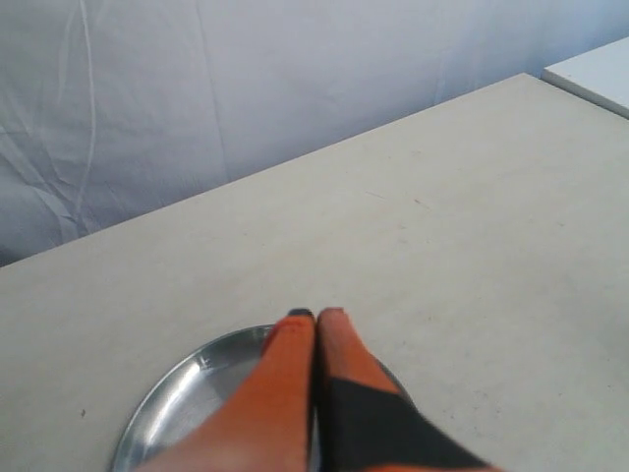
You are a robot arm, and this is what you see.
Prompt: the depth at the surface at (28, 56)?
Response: 58.6 cm

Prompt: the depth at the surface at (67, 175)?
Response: 70.1 cm

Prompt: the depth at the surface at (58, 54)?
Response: 60.0 cm

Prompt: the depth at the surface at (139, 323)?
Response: 52.0 cm

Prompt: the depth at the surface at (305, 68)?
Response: 77.3 cm

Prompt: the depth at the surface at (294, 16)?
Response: 71.0 cm

